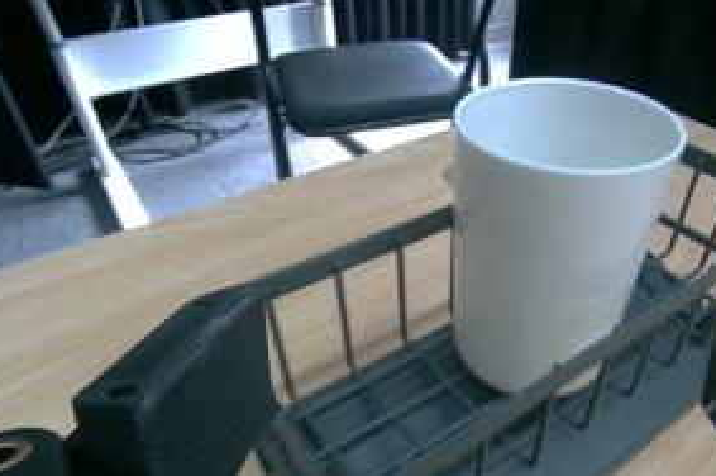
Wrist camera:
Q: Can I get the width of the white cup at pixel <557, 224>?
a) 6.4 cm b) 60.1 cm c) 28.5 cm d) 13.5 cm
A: a) 6.4 cm
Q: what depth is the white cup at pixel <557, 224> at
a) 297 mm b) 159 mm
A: b) 159 mm
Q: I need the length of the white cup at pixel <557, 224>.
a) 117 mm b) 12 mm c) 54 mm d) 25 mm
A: a) 117 mm
